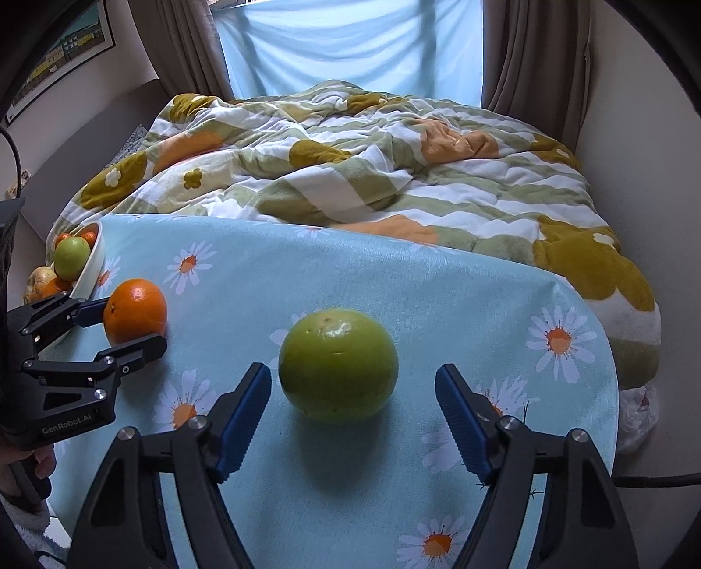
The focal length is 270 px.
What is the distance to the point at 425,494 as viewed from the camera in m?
0.104

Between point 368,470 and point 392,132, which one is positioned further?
point 392,132

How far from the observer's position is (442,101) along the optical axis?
774 mm

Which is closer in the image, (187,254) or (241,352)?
(241,352)

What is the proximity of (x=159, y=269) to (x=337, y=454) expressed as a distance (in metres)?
0.222

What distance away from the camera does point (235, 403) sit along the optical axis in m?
0.081

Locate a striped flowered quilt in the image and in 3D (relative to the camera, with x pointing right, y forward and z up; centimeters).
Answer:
[350,166], at (-0.1, 43.2, 23.2)

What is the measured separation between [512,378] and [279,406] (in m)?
0.133

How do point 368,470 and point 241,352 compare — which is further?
point 241,352

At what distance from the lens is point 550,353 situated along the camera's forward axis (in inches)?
5.16

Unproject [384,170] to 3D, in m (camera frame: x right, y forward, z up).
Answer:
(0.066, 0.485, 0.253)

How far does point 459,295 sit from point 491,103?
1.177 metres

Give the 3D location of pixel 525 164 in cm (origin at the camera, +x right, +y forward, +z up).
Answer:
(44.4, 51.4, 34.2)

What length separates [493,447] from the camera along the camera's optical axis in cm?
6.2

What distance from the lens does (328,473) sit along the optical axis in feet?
0.379

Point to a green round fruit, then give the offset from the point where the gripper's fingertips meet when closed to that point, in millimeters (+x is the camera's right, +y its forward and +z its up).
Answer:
[338, 363], offset (-6, -31, 13)

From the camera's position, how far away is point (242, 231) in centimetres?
21.7

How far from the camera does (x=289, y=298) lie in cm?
17.3

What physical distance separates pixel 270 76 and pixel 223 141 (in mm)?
771
